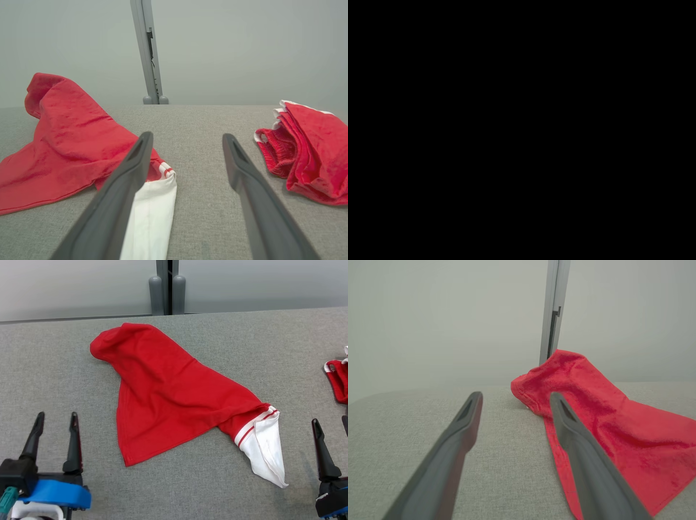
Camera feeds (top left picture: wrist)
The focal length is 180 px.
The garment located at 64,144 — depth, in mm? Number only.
272
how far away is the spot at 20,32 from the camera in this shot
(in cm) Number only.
68.9
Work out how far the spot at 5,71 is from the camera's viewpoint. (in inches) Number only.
31.9
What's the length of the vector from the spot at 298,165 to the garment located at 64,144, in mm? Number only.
316
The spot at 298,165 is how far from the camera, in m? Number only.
0.193
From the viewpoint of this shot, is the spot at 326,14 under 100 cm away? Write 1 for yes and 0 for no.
1
